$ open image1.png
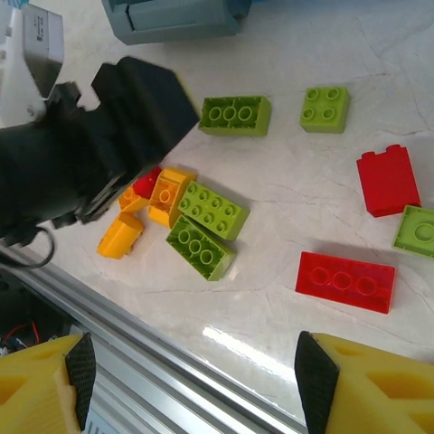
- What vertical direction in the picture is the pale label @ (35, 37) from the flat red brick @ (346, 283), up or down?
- Up
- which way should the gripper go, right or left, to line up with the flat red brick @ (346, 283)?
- Right
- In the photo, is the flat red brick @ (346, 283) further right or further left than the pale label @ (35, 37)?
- Right
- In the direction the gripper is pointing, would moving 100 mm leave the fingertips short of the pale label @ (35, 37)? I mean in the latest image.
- Yep
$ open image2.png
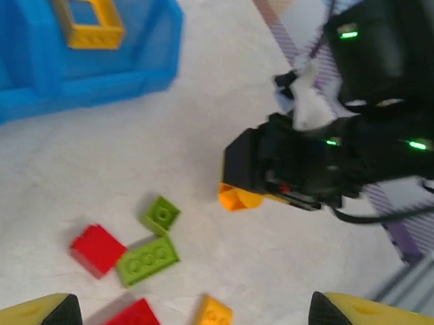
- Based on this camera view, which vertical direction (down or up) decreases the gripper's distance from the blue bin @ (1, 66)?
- Up
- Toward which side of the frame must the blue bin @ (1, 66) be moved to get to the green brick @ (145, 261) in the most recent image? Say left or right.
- Right
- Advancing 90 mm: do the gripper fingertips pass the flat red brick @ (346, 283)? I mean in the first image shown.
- Nope
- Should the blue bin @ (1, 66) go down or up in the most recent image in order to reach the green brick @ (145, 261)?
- Down
